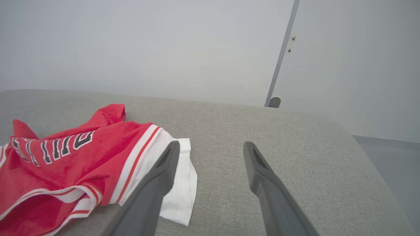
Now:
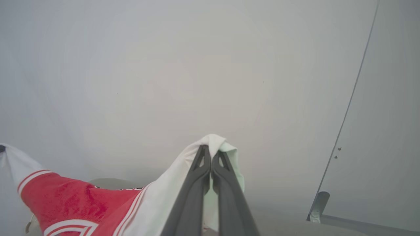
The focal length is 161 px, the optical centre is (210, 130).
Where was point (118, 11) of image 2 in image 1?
out of view
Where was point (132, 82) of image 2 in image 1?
out of view
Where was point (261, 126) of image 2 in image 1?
out of view
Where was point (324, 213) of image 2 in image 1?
hidden
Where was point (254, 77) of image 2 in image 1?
out of view
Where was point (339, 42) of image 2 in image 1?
out of view
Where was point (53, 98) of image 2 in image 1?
out of view
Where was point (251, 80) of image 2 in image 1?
out of view
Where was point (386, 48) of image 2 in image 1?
out of view
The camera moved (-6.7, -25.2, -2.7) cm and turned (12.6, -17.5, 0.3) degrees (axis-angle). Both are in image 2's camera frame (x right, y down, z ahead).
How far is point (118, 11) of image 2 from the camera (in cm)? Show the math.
Match in image 1: out of view, so can't triangulate
Depth ≈ 48.7 cm
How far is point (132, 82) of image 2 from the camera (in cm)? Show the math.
Match in image 1: out of view, so can't triangulate
Depth ≈ 60.2 cm
